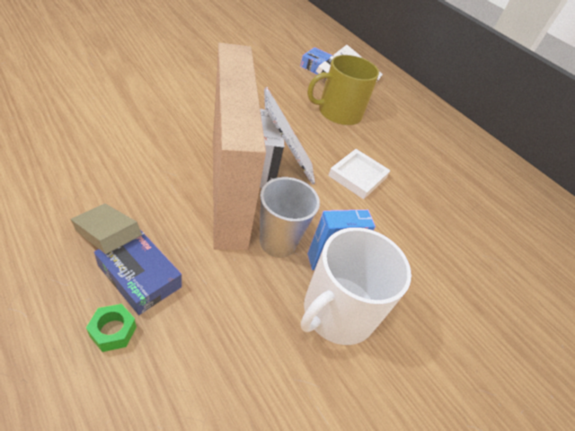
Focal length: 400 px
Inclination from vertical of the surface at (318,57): 89°
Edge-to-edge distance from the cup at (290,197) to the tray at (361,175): 13.4 cm
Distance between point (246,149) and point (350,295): 17.1 cm
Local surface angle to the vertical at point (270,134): 90°
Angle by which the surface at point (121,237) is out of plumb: 25°
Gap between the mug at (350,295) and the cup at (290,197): 3.7 cm
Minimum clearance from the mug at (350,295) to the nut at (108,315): 16.6 cm
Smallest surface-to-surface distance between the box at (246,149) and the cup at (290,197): 0.6 cm
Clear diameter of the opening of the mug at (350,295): 8.5 cm
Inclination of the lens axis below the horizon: 47°
